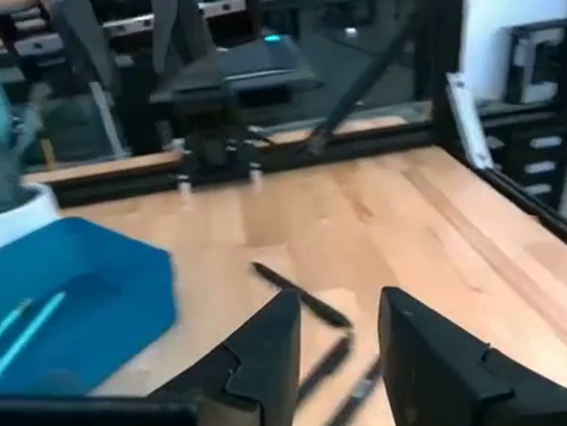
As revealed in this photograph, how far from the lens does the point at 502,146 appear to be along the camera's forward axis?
746 mm

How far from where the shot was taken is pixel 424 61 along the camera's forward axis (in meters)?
0.680

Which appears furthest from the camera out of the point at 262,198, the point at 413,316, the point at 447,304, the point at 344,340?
the point at 262,198

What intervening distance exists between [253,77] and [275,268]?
1.979 feet

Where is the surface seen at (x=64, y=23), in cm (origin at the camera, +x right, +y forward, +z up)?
(-15.3, 32.8, 13.2)

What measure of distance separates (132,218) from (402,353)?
59.7cm

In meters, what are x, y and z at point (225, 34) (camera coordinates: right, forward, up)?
(-0.047, 0.377, 0.144)

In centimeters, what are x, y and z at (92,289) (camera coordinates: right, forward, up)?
(-20.4, 49.3, -8.2)

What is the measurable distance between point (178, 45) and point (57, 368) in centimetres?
25.7

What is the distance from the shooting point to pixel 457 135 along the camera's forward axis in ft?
2.346

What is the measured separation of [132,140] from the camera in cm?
104.8

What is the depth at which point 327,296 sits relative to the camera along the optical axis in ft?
1.440

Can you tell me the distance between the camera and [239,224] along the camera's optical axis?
58.8 centimetres

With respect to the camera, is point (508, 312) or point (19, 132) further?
point (19, 132)

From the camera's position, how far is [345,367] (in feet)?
1.176

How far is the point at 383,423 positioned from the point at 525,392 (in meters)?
0.283

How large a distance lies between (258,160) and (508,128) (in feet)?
1.342

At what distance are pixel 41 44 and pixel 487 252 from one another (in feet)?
1.457

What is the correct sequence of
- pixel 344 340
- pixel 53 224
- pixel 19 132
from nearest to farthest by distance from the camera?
1. pixel 344 340
2. pixel 53 224
3. pixel 19 132

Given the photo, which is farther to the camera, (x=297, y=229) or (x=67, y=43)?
(x=297, y=229)

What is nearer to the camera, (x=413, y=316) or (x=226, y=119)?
(x=413, y=316)

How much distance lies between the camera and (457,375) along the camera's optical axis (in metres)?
0.062

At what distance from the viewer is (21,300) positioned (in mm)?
477
